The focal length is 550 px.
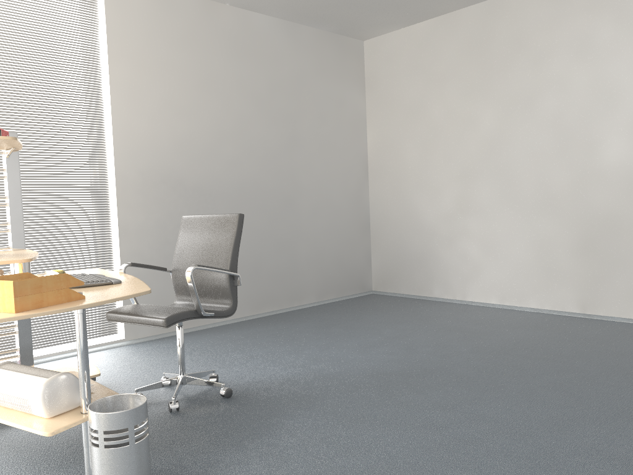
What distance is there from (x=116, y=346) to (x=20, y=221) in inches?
62.5

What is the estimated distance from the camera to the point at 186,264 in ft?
11.1

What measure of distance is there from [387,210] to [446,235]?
83 cm

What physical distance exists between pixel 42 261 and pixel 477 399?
3.23 m

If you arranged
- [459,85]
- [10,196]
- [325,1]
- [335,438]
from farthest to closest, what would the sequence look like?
1. [459,85]
2. [325,1]
3. [10,196]
4. [335,438]

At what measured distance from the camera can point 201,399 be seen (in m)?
3.12

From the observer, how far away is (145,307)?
3056 mm

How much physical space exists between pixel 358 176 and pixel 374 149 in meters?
0.37

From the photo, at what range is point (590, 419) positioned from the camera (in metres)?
2.63

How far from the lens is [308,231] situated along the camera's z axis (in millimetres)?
5886

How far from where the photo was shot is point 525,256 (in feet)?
17.0

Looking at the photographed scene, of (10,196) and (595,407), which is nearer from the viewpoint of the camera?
(595,407)

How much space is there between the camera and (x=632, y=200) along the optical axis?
4.50 metres

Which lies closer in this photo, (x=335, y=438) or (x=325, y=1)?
(x=335, y=438)

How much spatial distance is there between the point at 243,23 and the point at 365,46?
174 centimetres

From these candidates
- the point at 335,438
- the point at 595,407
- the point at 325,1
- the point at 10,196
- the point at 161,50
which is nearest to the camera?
the point at 335,438

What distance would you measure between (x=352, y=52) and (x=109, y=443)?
535 centimetres

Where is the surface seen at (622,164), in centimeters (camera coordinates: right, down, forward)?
(253, -61, 453)

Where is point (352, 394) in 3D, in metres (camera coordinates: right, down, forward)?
(0.20, 0.89, 3.10)

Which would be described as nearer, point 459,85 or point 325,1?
point 325,1

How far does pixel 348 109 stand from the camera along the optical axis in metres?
6.29

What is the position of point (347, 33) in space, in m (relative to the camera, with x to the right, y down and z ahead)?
(0.35, -2.29, 6.15)

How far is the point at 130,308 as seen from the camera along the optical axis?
304 cm
